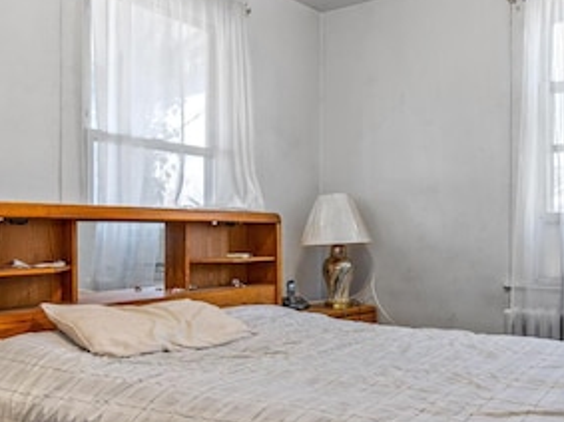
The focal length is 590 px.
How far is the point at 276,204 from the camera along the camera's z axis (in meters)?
3.89

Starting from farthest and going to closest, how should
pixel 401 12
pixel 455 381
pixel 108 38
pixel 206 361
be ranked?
pixel 401 12, pixel 108 38, pixel 206 361, pixel 455 381

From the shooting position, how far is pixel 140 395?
5.34 feet

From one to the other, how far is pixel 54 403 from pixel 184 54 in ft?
6.92

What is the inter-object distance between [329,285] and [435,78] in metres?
1.48

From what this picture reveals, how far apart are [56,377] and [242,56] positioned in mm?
2286

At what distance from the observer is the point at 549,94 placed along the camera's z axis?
3071mm

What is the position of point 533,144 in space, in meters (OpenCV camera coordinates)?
(1.39, -0.37, 3.12)

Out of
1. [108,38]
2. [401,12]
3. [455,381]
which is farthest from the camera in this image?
[401,12]

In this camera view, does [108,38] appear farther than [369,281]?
No

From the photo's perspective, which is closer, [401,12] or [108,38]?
[108,38]

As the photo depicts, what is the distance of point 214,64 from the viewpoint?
3.47 m

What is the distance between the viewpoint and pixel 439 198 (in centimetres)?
363

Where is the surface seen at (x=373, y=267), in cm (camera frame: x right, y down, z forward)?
(63, 38, 393)

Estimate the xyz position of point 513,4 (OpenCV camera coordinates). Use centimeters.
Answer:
(135, -120, 331)

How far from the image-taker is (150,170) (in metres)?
3.16

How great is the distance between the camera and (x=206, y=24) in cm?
343

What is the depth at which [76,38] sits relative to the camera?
117 inches

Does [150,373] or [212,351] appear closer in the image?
[150,373]

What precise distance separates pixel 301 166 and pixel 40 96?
1.74 meters

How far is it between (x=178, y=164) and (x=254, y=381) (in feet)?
5.91

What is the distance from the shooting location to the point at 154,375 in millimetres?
1798

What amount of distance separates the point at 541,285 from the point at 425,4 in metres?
1.91
